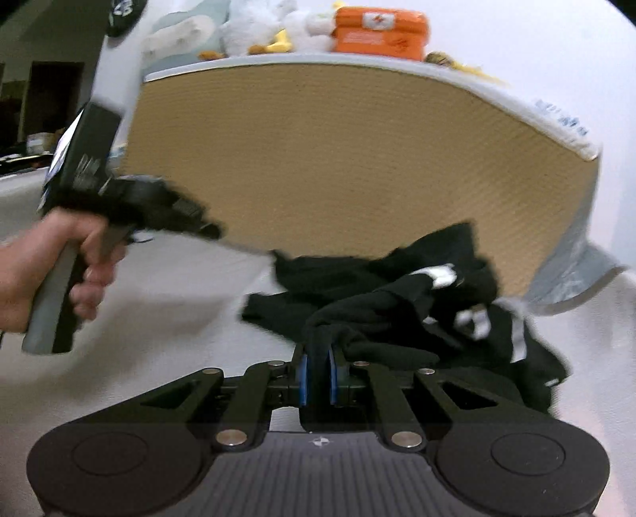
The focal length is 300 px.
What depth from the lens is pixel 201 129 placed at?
51.8cm

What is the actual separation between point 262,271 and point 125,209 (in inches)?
11.60

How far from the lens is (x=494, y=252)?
44.9 cm

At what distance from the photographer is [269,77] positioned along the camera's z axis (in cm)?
45.5

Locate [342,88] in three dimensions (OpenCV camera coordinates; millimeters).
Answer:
(38, -335, 433)

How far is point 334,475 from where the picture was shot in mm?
46

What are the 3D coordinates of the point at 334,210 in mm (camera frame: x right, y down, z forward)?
(23, -122, 496)

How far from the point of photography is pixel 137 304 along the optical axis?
34.5cm

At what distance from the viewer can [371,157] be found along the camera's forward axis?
0.458 meters

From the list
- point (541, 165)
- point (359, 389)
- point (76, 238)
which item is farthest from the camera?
point (541, 165)

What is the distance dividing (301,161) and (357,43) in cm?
26.8

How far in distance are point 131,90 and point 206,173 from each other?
1.400 feet

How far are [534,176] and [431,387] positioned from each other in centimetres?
50.6

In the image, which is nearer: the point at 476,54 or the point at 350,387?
the point at 350,387

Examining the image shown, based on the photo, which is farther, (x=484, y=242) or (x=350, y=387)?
(x=484, y=242)

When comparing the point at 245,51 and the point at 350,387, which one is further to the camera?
the point at 245,51

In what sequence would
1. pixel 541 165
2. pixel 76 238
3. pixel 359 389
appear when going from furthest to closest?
pixel 541 165 → pixel 76 238 → pixel 359 389

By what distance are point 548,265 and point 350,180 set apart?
401 mm

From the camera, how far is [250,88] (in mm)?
470

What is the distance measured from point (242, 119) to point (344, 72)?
8.29 inches

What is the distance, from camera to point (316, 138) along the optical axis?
18.57 inches

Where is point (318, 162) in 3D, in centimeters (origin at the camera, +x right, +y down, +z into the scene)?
(-0.3, -20.8, 48.3)

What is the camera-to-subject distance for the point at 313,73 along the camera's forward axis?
43.5 cm
